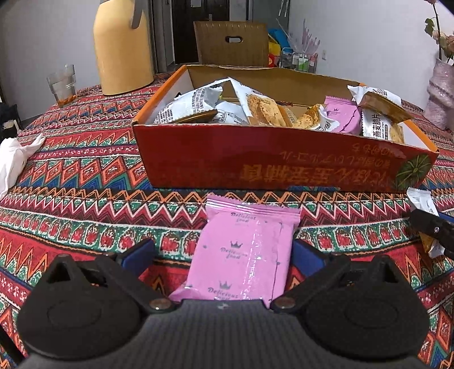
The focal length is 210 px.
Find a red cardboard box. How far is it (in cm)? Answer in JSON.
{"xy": [269, 167], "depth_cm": 17.2}
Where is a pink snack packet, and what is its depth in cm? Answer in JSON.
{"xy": [244, 253], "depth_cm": 12.8}
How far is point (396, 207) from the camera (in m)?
0.177
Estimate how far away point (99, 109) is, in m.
0.360
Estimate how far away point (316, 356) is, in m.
0.035
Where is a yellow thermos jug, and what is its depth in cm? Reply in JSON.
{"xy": [122, 45], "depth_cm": 34.7}
